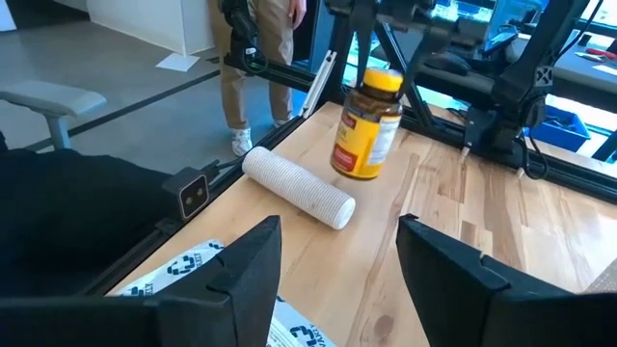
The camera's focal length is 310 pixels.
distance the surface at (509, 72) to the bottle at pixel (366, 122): 36.3 centimetres.
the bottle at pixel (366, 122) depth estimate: 36.7 centimetres.
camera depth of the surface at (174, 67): 265.4 centimetres.
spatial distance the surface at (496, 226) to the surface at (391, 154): 20.3 centimetres.
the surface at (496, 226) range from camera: 46.5 centimetres.
